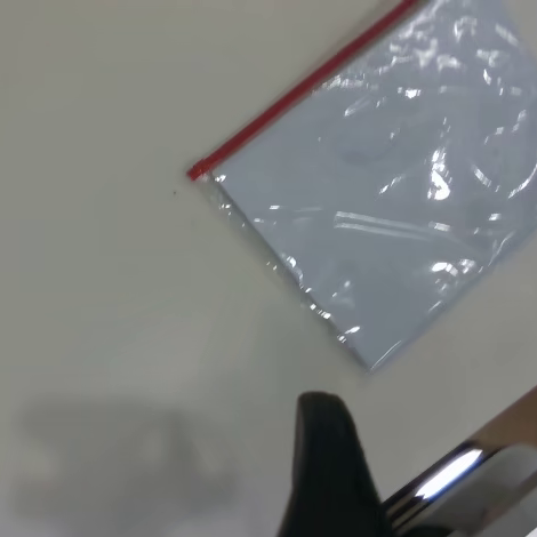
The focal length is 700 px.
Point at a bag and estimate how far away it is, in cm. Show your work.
Location: (397, 193)
Opposite edges: (325, 66), (500, 258)
Span in pixels = sqrt((500 - 325)**2 + (258 - 66)**2) = 260 px
Actual span ~ 22.8 cm
Depth = focal length * actual span / span in pixels = 700 * 22.8 / 260 = 61.4 cm
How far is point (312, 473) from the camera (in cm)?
9.7
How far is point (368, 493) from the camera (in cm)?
9.3
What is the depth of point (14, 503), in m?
0.548
